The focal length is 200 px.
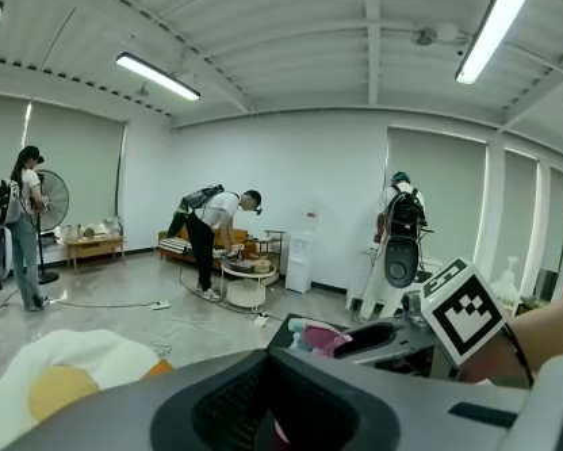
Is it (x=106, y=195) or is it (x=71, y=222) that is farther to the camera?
(x=106, y=195)

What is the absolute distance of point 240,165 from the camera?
11.301ft

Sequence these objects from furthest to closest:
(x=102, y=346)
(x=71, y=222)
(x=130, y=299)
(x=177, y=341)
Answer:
1. (x=71, y=222)
2. (x=130, y=299)
3. (x=177, y=341)
4. (x=102, y=346)

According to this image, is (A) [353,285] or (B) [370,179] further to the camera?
(B) [370,179]

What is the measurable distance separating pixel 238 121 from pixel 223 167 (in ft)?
2.842

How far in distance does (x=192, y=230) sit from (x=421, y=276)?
104.14 inches

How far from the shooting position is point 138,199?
341.2cm

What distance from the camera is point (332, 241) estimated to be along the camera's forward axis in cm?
303.2

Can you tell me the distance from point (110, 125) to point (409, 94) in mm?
4667

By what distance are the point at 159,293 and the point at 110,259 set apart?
169.0 cm

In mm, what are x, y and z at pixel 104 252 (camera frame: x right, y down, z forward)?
(-2779, 353, 2529)

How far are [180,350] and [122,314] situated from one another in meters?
0.777

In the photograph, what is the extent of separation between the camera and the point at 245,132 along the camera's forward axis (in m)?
3.407

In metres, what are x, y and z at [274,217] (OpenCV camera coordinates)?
(-0.118, -0.134, 3.292)

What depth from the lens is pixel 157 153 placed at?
12.002ft

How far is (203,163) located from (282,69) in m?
2.158

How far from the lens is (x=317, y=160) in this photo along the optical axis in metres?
3.072

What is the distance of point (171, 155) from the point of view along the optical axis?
394.1 centimetres

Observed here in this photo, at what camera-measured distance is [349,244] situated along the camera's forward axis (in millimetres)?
2961

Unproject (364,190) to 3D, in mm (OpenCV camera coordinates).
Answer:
(1198, -521, 2889)

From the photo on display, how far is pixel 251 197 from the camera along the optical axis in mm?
2087

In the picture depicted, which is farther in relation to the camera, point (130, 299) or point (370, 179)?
point (370, 179)

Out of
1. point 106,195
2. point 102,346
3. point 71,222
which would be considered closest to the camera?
point 102,346
